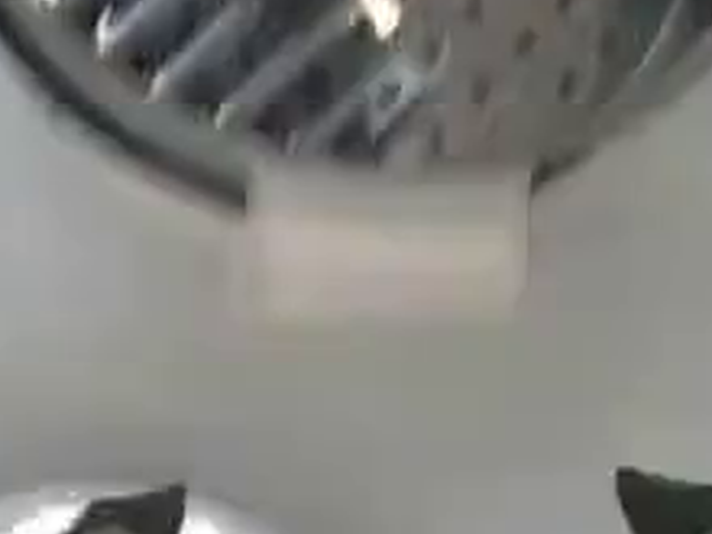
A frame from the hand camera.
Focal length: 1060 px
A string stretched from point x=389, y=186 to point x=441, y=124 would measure 8.1cm.
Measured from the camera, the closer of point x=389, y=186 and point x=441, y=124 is point x=389, y=186.
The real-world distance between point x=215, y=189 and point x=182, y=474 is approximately 19.3cm.
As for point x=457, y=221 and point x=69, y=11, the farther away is point x=69, y=11.
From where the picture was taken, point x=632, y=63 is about 38.7cm away.
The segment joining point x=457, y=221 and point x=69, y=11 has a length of 15.5cm.
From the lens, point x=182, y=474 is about 48.4cm away.
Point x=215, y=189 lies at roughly 33.6cm from the camera.
